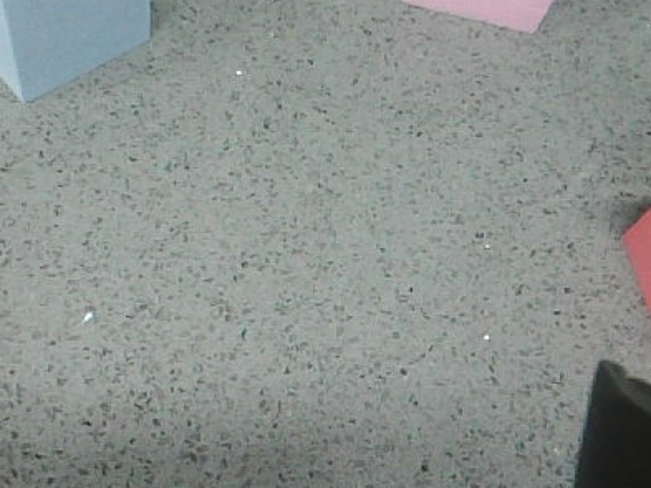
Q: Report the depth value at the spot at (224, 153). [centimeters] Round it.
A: Around 32 centimeters
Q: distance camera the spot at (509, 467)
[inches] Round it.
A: Around 11 inches
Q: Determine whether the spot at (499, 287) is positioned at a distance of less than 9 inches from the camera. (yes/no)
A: No
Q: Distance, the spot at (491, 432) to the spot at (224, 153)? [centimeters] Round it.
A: Around 14 centimeters
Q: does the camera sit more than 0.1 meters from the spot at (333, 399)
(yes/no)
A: Yes
